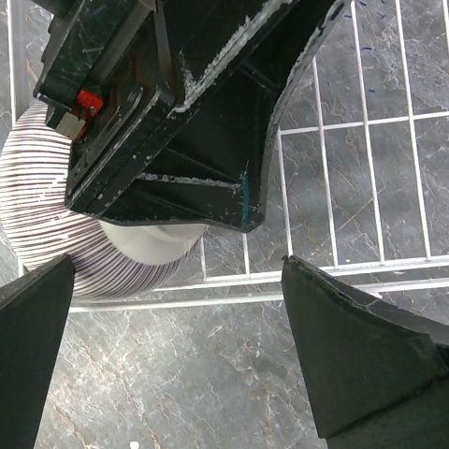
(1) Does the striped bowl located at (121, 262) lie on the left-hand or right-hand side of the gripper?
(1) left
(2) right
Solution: (1)
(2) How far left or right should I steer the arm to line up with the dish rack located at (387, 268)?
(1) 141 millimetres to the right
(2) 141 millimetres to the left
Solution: (1)
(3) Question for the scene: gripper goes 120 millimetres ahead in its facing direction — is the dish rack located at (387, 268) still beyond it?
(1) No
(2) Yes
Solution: (1)
